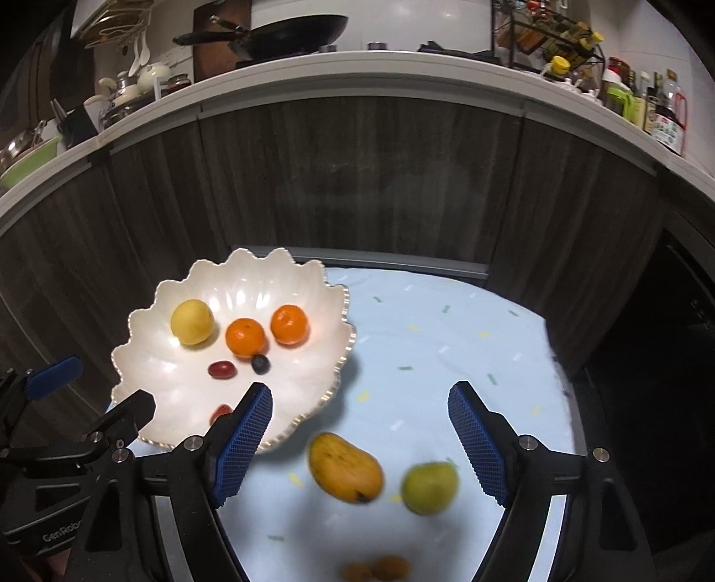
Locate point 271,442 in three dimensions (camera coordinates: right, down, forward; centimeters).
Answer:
(-6.1, 10.6, 17.2)

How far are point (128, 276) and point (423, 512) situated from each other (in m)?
0.921

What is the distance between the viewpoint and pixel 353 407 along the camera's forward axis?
10.46 inches

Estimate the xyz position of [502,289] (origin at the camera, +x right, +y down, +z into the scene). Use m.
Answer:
(0.318, -0.007, 0.563)

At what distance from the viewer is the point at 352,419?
25.5 cm

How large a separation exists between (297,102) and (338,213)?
22.4 centimetres

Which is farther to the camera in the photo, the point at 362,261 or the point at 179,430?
the point at 362,261

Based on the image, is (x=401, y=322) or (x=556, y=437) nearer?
(x=556, y=437)

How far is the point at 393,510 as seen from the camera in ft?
0.601

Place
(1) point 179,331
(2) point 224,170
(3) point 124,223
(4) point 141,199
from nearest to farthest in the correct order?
(1) point 179,331
(2) point 224,170
(4) point 141,199
(3) point 124,223

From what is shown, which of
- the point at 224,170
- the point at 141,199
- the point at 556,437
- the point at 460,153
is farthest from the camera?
the point at 141,199

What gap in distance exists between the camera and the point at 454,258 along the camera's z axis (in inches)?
21.26

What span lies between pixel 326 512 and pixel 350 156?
493 mm

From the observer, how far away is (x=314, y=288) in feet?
1.104

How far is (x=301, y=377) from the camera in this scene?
0.931 ft

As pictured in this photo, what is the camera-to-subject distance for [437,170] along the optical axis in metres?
0.435

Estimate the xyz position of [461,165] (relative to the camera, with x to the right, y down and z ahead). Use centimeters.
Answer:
(17.4, -21.4, 42.0)

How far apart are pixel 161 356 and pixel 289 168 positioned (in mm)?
377

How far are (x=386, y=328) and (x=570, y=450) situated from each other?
26.4 centimetres

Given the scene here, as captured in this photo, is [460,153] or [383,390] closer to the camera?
[383,390]

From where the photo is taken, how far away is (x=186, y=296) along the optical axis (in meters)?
0.334

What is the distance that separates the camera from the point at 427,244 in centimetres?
53.3
